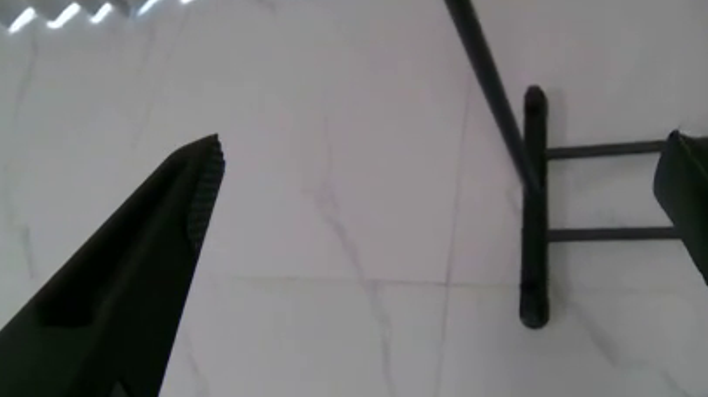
Distance of the spot at pixel (694, 335) from the lens? Give it in inches. No need to be exact. -> The distance between the lens and the spot at pixel (694, 335) is 28 inches.
Tell me the distance between the camera and the spot at pixel (304, 227). Give it in inches. No need to be exact. -> From the viewpoint of this photo, the spot at pixel (304, 227) is 41 inches away.
distance from camera to the spot at pixel (642, 138)? Give it in inches. No need to be exact. -> In camera coordinates, the spot at pixel (642, 138) has a depth of 34 inches.
Is the spot at pixel (180, 9) nearer than 110 inches to the camera or not? -> Yes
